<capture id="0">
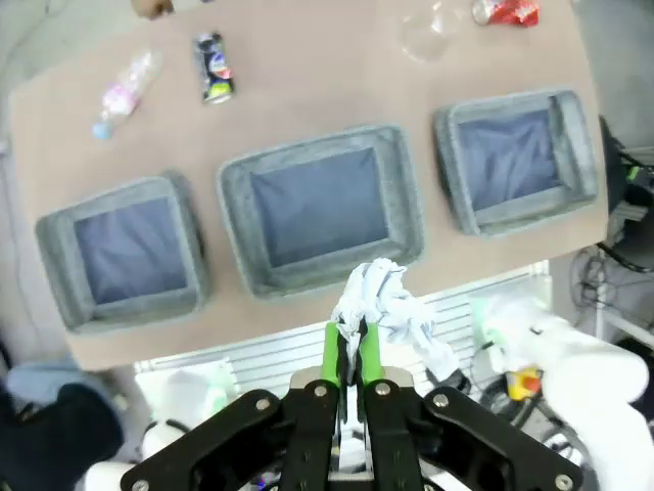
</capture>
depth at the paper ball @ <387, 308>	150 millimetres
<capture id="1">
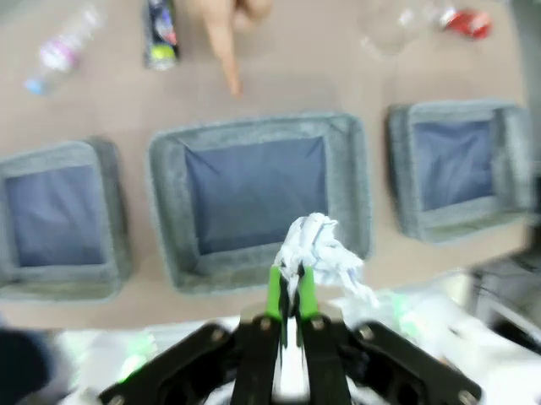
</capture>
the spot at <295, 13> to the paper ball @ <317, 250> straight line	418 millimetres
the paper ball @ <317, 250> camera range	155 millimetres
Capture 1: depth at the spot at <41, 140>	387 millimetres
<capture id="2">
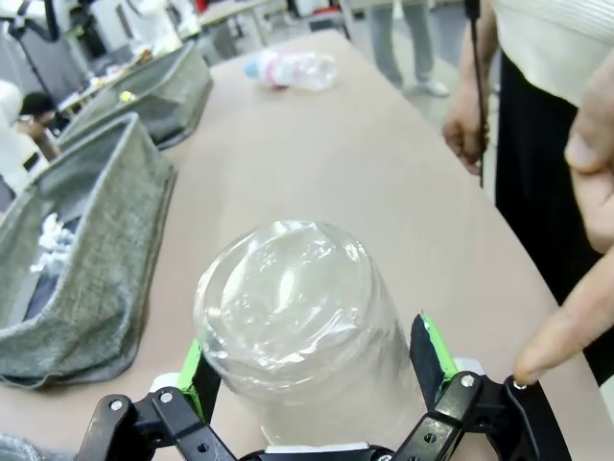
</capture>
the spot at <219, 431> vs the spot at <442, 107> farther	The spot at <442, 107>
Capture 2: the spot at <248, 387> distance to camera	107 millimetres
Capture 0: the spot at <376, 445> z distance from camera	85 millimetres
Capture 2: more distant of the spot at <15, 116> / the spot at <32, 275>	The spot at <15, 116>
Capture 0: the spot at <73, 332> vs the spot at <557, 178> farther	The spot at <557, 178>
